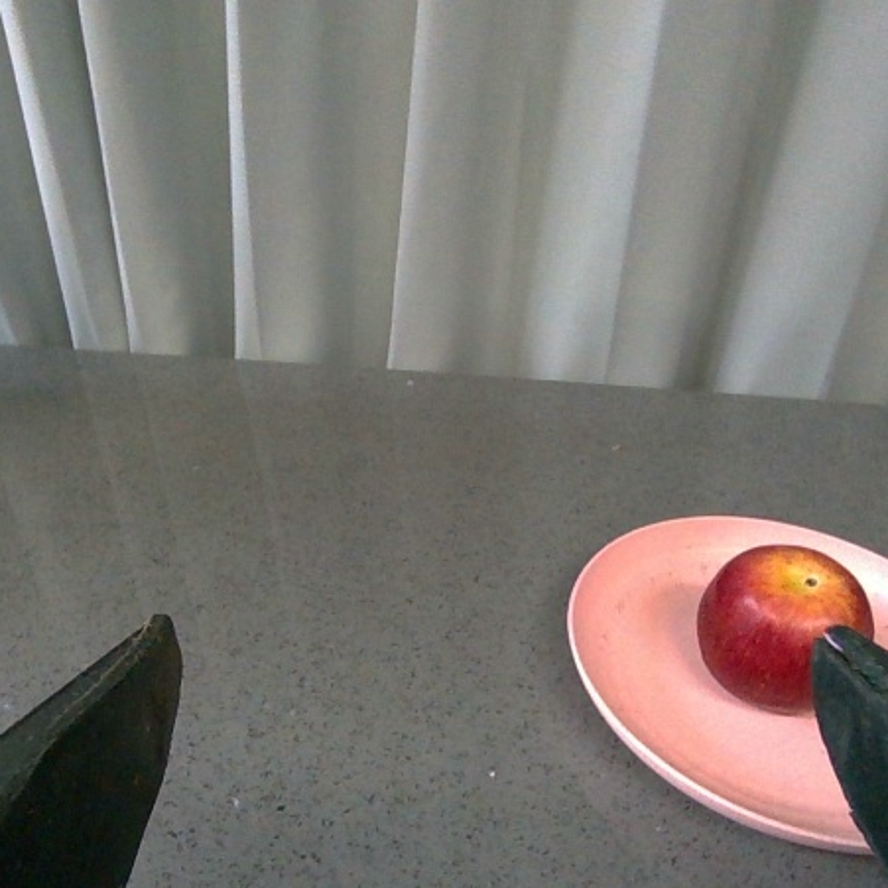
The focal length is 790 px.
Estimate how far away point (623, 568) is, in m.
0.472
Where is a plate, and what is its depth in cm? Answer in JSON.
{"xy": [638, 690], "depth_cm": 40.6}
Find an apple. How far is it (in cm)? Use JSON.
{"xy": [778, 595], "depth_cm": 36.5}
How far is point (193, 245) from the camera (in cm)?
73.6
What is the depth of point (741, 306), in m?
0.696
